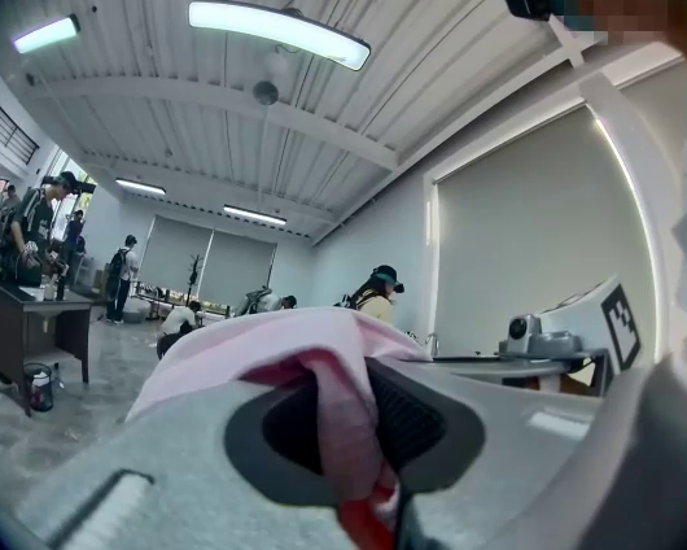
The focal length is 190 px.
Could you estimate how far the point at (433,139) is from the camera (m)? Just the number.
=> 1.51
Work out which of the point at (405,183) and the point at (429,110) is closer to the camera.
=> point at (429,110)
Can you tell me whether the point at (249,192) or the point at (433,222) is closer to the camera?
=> point at (433,222)
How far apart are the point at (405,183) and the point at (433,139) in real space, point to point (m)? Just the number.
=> 0.70
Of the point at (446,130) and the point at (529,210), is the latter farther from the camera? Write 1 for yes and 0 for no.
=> 0
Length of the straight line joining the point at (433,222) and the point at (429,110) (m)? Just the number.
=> 1.10
